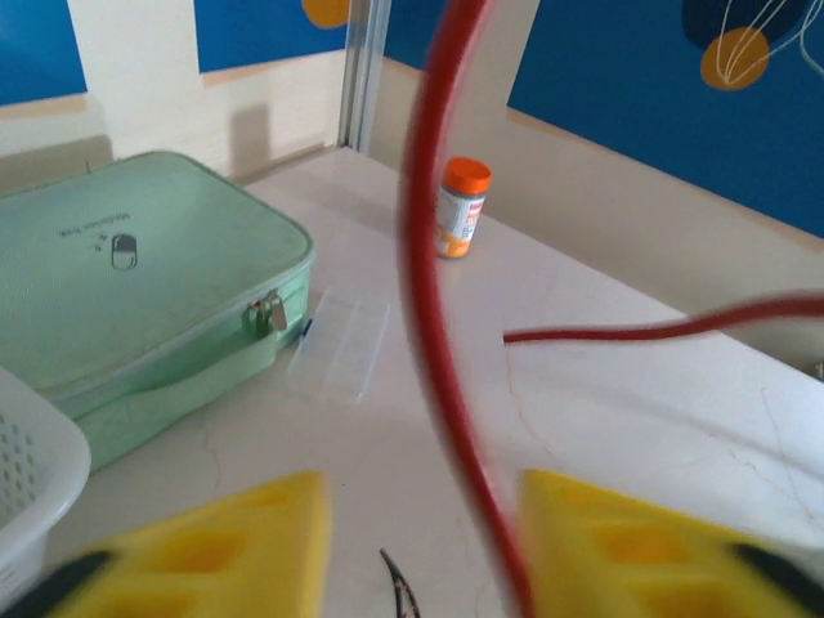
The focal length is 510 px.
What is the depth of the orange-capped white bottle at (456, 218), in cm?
57.5
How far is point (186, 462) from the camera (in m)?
0.354
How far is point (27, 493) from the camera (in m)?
0.269
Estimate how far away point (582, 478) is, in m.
0.410
